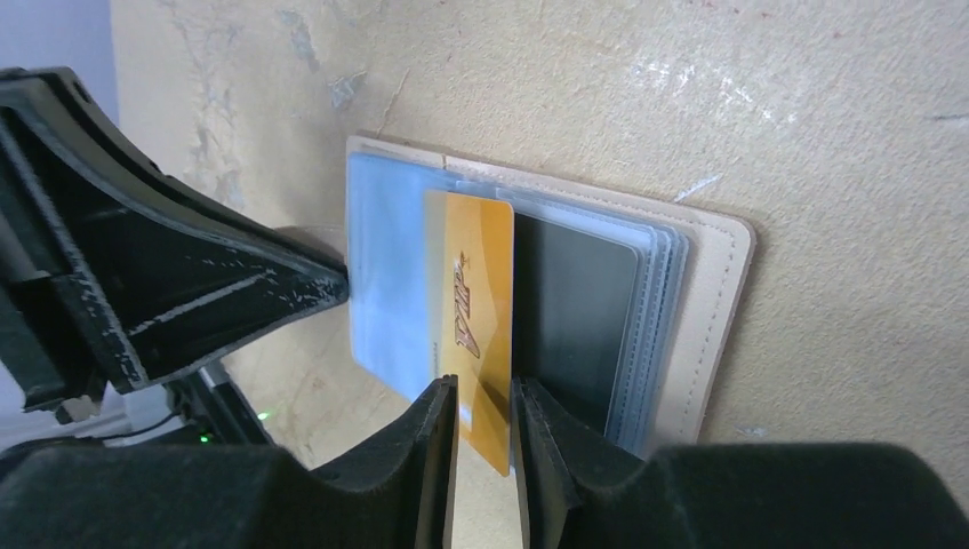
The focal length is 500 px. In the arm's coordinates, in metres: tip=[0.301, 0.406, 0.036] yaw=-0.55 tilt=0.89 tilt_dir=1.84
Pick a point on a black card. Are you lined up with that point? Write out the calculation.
Black card: pixel (571, 309)
Going straight down, the gripper lands at: (504, 393)
Gap right in the image: about 0.019 m
Gap up in the image: about 0.028 m
Image right, in the arm's axes = (cos(yaw), sin(yaw)) = (cos(-0.55), sin(-0.55)) = (0.853, -0.523)
Image up, in the arm's axes = (-sin(yaw), cos(yaw)) = (0.523, 0.853)
Move = gap right * image right + gap up * image up = 0.019 * (0.853, -0.523) + 0.028 * (0.523, 0.853) = (0.031, 0.014) m
New position = tip + move = (0.301, 0.406) + (0.031, 0.014) = (0.332, 0.420) m
Length of the move = sqrt(0.031^2 + 0.014^2) = 0.034 m
Lined up (within 0.02 m)? 0.034 >= 0.02, so no
